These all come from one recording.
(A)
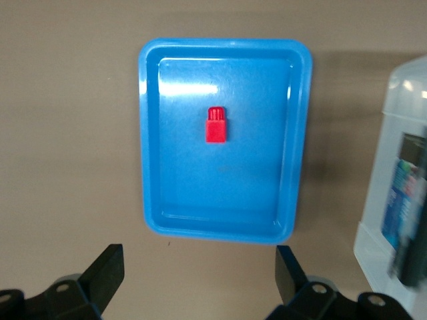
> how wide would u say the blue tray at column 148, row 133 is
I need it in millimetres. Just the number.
262
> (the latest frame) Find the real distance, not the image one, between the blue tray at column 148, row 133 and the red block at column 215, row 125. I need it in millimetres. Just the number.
112
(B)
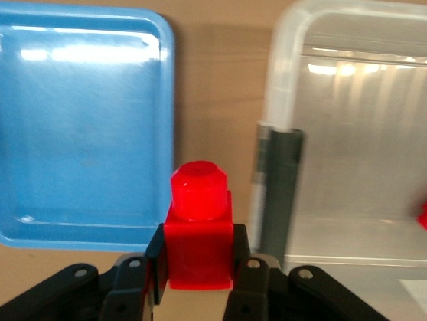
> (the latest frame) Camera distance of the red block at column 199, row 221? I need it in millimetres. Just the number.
133
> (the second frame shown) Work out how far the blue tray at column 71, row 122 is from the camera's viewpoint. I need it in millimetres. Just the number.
408
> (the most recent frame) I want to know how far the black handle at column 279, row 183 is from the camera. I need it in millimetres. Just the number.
255
